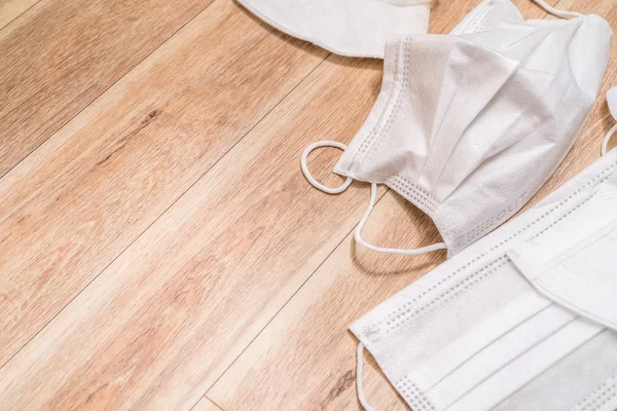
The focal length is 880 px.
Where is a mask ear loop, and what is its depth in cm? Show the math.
Pixel: (369, 203)
Opposite edges: (304, 150), (414, 255)
Size in pixels = sqrt((414 - 304)**2 + (255 - 150)**2) = 152 px
True size ~ 8.3 cm
Depth = focal length * true size / size in pixels = 880 * 8.3 / 152 = 48.1 cm
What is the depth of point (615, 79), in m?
0.51
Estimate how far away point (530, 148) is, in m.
0.46
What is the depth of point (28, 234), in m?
0.47
